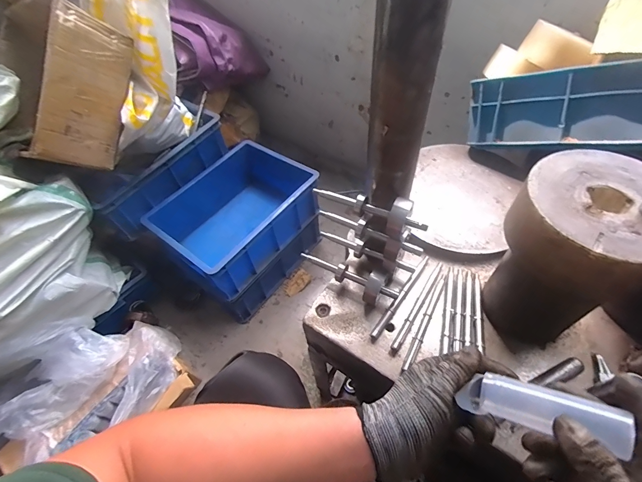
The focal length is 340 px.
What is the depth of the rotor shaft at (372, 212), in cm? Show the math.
Opposite edges: (314, 192), (427, 224)
Actual size ≈ 15.6 cm
Size in pixels = √((427 - 314)² + (224 - 192)²) = 117 px
Depth = focal length · actual size / size in pixels = 340 · 15.6 / 117 = 45.3 cm
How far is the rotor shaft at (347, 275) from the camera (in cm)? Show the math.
Opposite edges: (301, 252), (394, 299)
Actual size ≈ 15.8 cm
Size in pixels = √((394 - 301)² + (299 - 252)²) = 104 px
Depth = focal length · actual size / size in pixels = 340 · 15.8 / 104 = 51.7 cm
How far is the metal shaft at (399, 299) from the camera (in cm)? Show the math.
Opposite edges: (428, 258), (370, 340)
Actual size ≈ 15.3 cm
Size in pixels = √((428 - 370)² + (340 - 258)²) = 100 px
Depth = focal length · actual size / size in pixels = 340 · 15.3 / 100 = 52.0 cm
